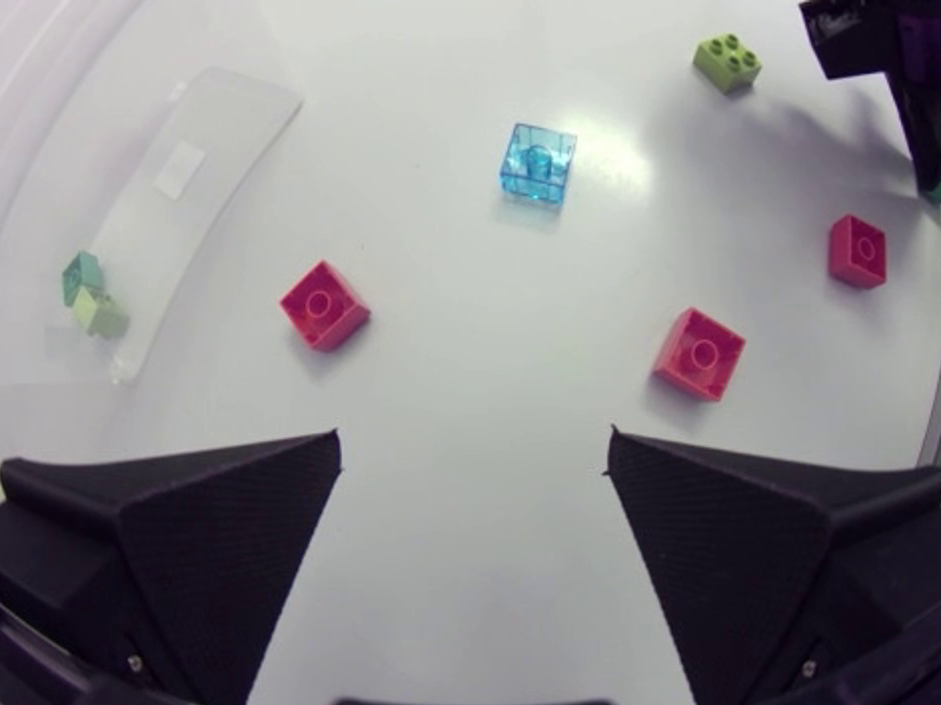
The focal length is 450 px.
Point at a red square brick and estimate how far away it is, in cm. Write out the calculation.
Location: (326, 306)
Edges: (298, 332), (348, 286)
Size in pixels = √((348 − 298)² + (332 − 286)²) = 68 px
Physical size ≈ 3.4 cm
Depth = focal length × physical size ÷ size in pixels = 450 × 3.4 ÷ 68 = 22.5 cm
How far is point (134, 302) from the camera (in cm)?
25.3
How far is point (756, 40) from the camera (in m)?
0.23
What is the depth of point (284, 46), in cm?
27.6
